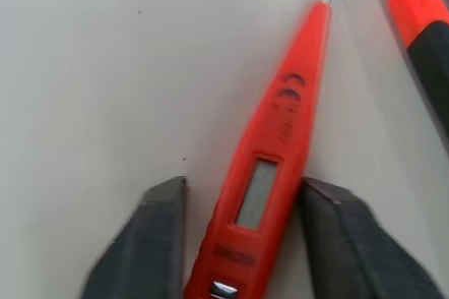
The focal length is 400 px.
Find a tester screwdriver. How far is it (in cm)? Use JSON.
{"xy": [256, 222], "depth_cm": 9.3}
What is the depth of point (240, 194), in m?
0.096
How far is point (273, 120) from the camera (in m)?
0.103
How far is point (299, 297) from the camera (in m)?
0.085
